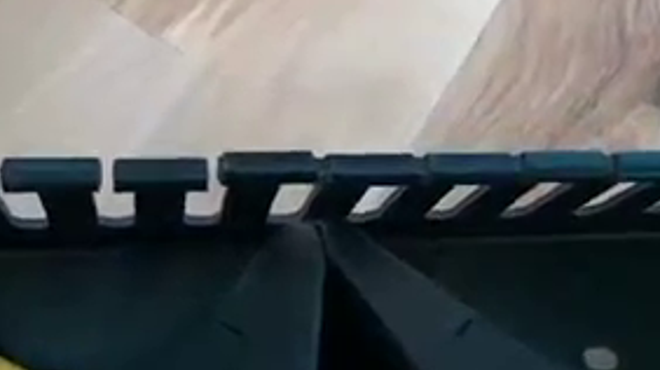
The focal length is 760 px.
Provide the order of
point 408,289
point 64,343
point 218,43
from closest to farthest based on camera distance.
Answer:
point 408,289 < point 64,343 < point 218,43

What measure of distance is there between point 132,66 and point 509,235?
78mm

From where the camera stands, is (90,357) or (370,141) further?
(370,141)

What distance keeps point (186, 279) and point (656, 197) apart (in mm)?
82

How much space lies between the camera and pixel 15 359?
120 mm

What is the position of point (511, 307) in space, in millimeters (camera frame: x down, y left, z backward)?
(22, -32, -141)

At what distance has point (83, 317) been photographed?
0.407 feet

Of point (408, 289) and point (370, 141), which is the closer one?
point (408, 289)

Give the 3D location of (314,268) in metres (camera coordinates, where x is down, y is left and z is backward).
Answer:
(0.010, 0.002, -0.089)

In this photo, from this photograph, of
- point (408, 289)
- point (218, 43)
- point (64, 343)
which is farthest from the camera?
point (218, 43)

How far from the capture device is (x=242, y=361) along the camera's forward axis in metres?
0.066

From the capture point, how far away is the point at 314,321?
0.076 metres

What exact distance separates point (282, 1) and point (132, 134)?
0.140 feet

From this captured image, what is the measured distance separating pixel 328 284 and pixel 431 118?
2.91 inches

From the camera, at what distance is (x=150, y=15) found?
0.489 ft

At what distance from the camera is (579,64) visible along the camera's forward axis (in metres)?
0.167

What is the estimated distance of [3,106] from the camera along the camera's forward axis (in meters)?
0.137

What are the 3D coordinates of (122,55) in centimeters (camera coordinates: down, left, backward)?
(-2.6, 4.1, -14.5)

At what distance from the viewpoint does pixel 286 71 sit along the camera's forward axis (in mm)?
152

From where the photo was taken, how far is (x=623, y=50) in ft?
0.557

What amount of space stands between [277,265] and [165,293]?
45mm
